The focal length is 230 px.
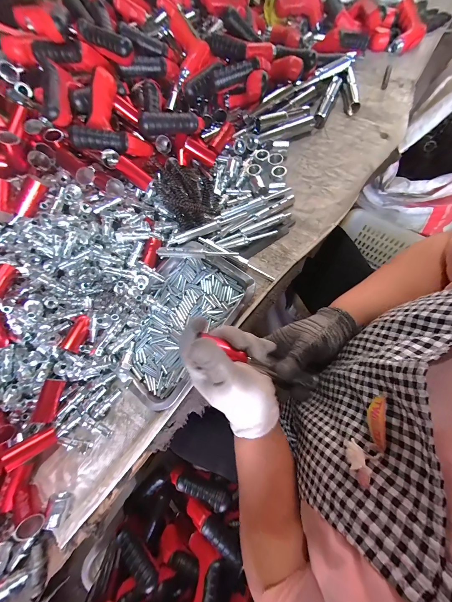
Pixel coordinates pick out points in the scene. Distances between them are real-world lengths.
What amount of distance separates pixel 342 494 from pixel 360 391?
86 mm

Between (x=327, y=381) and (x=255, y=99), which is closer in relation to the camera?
(x=327, y=381)

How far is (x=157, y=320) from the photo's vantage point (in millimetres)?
412

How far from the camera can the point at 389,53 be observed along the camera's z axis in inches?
22.75

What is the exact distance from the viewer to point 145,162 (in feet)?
1.494

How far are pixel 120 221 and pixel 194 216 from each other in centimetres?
13.7

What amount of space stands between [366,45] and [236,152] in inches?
19.01

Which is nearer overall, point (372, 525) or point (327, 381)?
point (372, 525)

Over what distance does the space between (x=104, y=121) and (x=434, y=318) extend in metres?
0.593

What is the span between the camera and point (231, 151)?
1.691 feet

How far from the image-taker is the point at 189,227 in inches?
17.62

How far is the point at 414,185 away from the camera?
0.569m

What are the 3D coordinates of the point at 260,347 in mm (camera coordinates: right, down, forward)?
(39, 54, 272)

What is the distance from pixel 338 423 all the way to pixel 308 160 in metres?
0.501

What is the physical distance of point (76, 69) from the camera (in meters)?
0.471

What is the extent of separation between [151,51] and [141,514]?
3.399ft

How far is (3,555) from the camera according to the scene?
0.316 metres

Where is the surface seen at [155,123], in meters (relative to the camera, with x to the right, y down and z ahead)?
(-0.126, -0.318, 0.421)

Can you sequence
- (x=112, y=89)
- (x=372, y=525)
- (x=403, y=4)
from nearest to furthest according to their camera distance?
(x=372, y=525) < (x=112, y=89) < (x=403, y=4)

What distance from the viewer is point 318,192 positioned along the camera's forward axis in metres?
0.467

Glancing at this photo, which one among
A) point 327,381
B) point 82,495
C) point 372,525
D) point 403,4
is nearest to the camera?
point 372,525

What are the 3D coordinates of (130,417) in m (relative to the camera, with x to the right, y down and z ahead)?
(-0.152, 0.186, 0.375)

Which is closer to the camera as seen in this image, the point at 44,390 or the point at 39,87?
the point at 44,390
